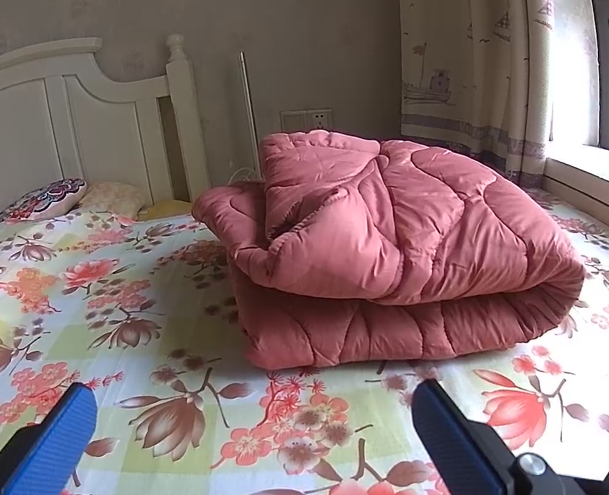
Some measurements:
> Report the depth value at the white headboard seen at (40, 143). Measure in inches.
42.7
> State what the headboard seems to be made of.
The headboard seems to be made of white-painted wood.
> Give me the depth of the floral bed sheet seen at (155, 340). Measure in inches.
11.9
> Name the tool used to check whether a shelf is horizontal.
A spirit level
> What distance is the thick pink quilt seen at (385, 255) from the camera at? Measure in inches.
8.5
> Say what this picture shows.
A folded pink quilt sits on a bed with a floral sheet, with a white headboard and a patterned curtain behind it, and two blue-and-black gripper fingers at the bottom edge.
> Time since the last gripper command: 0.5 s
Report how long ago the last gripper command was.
0.5 s
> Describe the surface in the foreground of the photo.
It is a bed covered with a light sheet printed with flowers.
